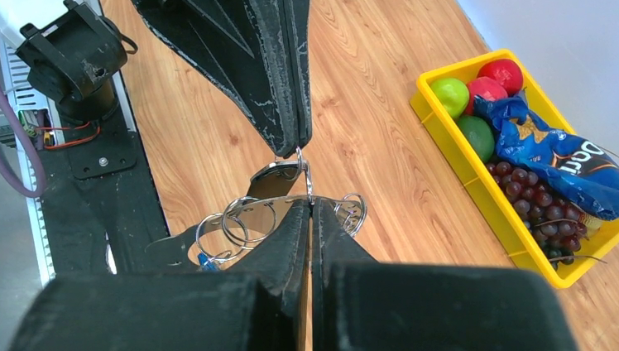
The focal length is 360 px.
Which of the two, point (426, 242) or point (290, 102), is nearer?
point (290, 102)

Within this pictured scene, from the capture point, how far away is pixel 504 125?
0.56 metres

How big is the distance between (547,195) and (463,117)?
17.1 centimetres

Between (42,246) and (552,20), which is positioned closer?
(42,246)

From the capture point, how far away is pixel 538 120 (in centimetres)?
60.6

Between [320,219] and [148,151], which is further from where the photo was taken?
[148,151]

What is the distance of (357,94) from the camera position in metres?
0.59

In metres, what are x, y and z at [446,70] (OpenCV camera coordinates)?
(0.230, -0.176, 0.589)

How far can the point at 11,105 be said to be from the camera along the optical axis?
430mm

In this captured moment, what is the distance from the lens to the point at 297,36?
117mm

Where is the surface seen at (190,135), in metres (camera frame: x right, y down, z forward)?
(-0.162, -0.055, 0.483)

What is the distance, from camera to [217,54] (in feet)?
0.45

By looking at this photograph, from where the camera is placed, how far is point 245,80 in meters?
0.13

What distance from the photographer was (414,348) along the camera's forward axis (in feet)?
0.10

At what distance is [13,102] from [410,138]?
55.8 cm

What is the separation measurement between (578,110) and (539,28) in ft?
0.56

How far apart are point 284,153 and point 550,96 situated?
29.39 inches

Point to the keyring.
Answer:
(254, 204)
